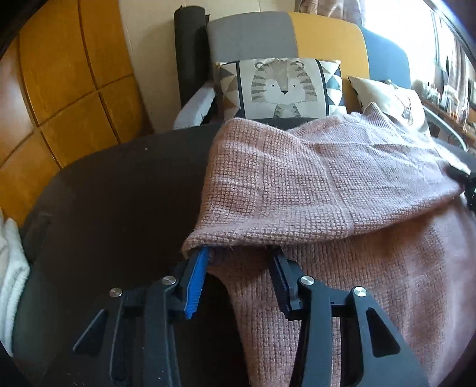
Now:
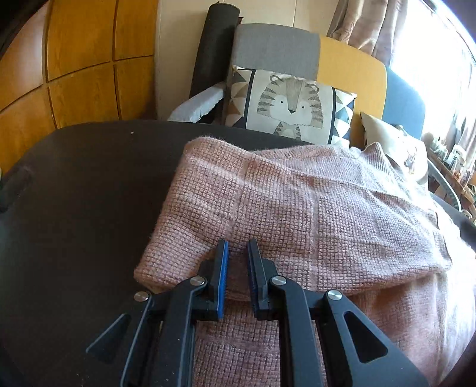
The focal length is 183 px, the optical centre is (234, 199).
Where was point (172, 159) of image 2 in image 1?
[196, 161]
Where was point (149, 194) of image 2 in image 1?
[188, 199]
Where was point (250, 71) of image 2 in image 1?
[234, 64]
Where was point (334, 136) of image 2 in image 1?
[330, 105]
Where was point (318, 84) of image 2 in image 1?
[302, 60]
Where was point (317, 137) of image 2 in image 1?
[315, 110]
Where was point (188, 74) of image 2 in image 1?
[173, 82]
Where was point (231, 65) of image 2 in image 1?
[213, 63]
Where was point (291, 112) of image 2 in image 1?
[285, 92]
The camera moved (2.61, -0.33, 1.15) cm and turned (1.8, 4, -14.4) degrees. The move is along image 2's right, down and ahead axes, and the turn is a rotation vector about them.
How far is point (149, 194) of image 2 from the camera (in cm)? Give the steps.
Same point in image 1: (188, 199)
Lens distortion: too large to triangulate
Estimated depth ≈ 17.0 cm
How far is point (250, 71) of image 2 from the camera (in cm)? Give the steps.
Same point in image 1: (234, 64)
Lens distortion: too large to triangulate
Estimated depth ≈ 57.0 cm
